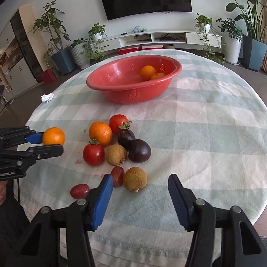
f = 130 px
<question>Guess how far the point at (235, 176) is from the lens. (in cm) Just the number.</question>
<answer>12.6</answer>
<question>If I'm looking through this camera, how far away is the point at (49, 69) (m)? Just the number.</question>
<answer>2.106</answer>
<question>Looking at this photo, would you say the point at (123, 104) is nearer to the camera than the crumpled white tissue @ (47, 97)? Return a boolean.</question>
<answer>true</answer>
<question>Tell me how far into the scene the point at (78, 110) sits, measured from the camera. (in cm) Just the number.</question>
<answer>29.0</answer>
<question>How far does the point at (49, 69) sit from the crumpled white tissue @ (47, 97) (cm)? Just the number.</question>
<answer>257.6</answer>
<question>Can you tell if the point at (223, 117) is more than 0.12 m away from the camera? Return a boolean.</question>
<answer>true</answer>
